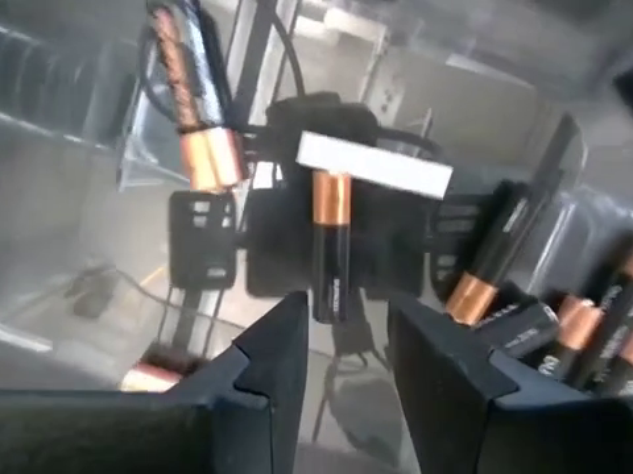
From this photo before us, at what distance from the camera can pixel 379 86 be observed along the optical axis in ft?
0.401

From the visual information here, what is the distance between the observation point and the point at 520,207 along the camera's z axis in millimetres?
129

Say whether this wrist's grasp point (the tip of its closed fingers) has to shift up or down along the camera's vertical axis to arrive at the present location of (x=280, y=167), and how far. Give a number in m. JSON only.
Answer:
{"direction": "up", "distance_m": 0.041}

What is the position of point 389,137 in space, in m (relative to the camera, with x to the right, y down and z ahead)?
(0.021, -0.029, 0.125)

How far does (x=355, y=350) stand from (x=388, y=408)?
0.026 m

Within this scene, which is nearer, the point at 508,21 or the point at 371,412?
the point at 508,21

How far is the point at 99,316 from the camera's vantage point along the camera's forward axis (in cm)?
13.9

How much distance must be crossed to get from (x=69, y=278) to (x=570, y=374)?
160 mm

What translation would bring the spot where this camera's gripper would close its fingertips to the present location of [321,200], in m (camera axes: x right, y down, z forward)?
(-0.007, -0.030, 0.012)

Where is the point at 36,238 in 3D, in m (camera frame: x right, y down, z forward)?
(-0.089, 0.001, 0.133)

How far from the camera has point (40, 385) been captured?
0.146 m

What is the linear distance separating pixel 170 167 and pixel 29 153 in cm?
4.3

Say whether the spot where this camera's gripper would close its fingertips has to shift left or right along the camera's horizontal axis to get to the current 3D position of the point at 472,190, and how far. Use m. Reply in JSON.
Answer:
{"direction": "right", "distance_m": 0.039}

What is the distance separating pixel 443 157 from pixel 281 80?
52 mm

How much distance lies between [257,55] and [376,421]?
12.5 cm

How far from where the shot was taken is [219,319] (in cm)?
13.9

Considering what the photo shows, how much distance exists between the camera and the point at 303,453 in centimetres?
15.1

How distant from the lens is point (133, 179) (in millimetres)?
129

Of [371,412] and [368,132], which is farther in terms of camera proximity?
[371,412]

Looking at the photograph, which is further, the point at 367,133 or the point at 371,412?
the point at 371,412

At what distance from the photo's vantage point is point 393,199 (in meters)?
0.130

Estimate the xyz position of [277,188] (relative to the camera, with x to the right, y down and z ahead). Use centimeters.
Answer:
(-1.2, -1.4, 12.9)

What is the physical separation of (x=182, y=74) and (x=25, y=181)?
0.201 ft

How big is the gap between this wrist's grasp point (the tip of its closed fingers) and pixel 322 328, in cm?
3.2

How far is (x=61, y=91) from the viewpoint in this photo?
0.123m
